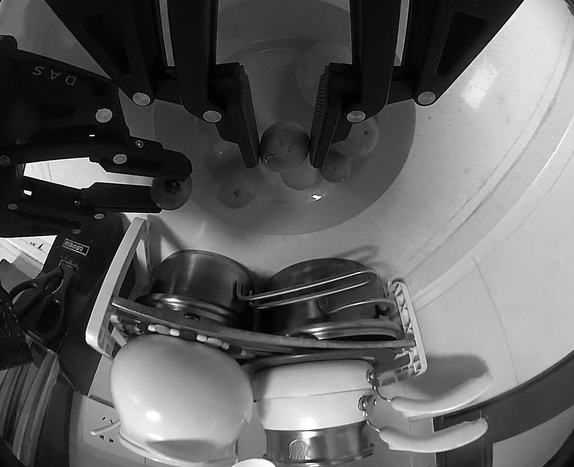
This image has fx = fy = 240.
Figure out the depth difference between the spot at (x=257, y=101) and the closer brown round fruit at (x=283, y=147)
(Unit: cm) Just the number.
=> 5.9
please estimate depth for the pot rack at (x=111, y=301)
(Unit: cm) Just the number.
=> 16.8
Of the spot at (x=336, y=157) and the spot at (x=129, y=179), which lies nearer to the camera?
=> spot at (x=336, y=157)
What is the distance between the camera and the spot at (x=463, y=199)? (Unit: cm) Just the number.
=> 24.6
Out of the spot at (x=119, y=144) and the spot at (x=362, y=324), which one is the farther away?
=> spot at (x=362, y=324)
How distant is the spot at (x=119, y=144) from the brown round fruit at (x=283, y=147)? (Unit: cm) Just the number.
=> 7.7
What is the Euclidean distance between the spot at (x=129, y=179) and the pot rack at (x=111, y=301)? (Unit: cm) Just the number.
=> 13.3
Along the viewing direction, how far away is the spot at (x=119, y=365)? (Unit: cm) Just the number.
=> 15.7
